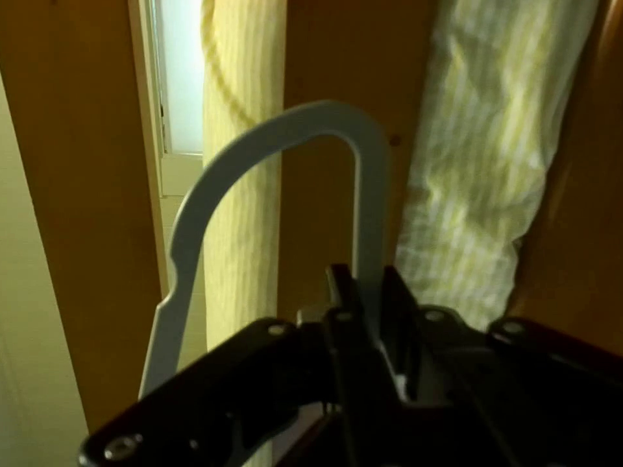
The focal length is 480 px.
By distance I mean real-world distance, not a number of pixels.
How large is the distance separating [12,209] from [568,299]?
4.713 ft

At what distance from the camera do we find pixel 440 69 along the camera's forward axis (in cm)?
24.9

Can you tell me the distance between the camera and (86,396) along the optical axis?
13.59 inches

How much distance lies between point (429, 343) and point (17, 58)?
23.9cm

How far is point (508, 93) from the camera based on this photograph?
0.833ft

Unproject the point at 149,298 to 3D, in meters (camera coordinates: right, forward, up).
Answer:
(-0.107, 0.307, -0.043)

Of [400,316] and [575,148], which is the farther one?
[575,148]

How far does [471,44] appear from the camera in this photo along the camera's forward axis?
243 mm

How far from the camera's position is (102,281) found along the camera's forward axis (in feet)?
0.974

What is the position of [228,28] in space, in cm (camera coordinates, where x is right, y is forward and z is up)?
(-4.9, 28.0, 12.1)

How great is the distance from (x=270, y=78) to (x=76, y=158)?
11.6cm

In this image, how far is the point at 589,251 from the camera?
0.975 feet

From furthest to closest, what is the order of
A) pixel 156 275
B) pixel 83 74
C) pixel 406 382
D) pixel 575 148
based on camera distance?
1. pixel 156 275
2. pixel 575 148
3. pixel 83 74
4. pixel 406 382

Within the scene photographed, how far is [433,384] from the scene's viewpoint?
114 millimetres

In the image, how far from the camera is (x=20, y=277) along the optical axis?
1.431 meters

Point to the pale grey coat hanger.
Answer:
[329,119]

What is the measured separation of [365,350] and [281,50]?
0.182 metres

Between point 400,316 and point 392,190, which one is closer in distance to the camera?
point 400,316
